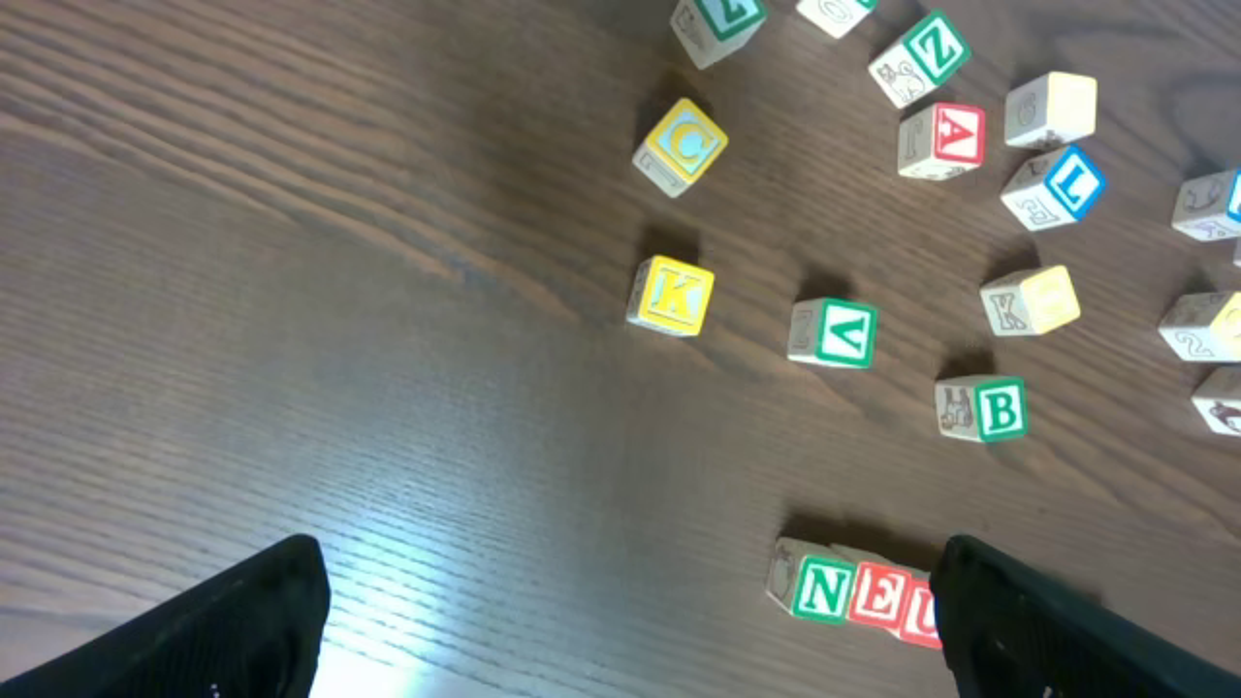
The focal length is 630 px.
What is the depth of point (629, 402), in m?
0.315
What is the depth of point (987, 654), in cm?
8.3
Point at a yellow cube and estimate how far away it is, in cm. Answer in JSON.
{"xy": [673, 284], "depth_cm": 28.8}
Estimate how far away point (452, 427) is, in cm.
29.8
